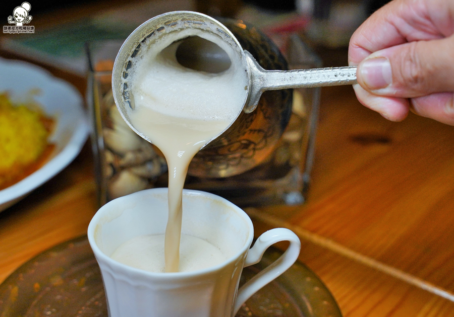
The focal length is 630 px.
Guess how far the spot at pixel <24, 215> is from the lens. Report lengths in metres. ~0.380 metres
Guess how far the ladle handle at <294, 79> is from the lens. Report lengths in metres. ~0.282 metres
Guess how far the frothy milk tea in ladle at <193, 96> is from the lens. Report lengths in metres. ~0.316 metres
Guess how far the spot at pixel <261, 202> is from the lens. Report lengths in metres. ~0.404 metres
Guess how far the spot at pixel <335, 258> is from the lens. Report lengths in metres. ~0.354 metres
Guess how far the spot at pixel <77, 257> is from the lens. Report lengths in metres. ~0.339 metres
